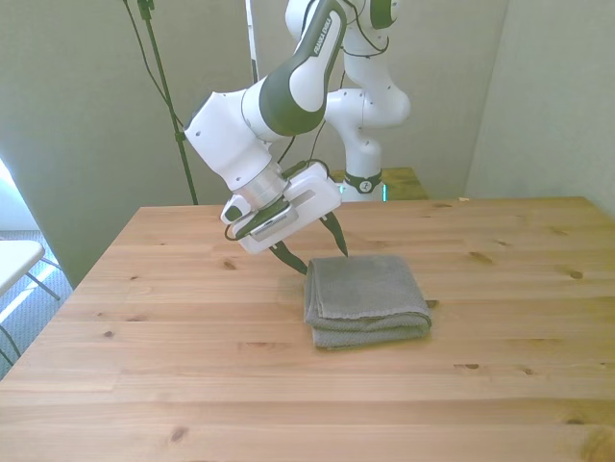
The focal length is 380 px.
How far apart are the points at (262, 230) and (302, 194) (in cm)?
10.0
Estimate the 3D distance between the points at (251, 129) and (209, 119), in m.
0.076
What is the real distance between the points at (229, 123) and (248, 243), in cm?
22.0
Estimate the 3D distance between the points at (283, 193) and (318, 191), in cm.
5.7
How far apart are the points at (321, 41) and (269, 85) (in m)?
0.121
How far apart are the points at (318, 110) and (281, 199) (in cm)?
15.4
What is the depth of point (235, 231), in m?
0.658
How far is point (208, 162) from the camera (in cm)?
57.5
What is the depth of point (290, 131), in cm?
54.5
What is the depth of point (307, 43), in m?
0.554
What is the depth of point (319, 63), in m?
0.560
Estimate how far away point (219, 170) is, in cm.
57.9
